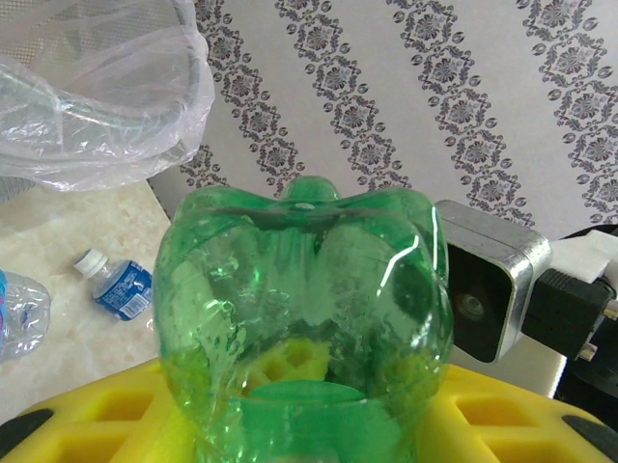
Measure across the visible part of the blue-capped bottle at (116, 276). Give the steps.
Real size ≈ 6.0 cm
Edge pixels: (97, 303), (130, 260)
Apparent size = √((130 - 97)² + (303 - 260)²) = 54 px
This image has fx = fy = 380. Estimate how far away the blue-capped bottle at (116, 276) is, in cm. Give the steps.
Depth = focal length · real size / apparent size = 380 · 6.0 / 54 = 42.2 cm
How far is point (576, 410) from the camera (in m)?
0.066
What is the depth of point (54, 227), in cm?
44.5
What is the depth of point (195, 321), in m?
0.065
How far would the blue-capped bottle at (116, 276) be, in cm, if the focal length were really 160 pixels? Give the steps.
Depth = focal length · real size / apparent size = 160 · 6.0 / 54 = 17.8 cm
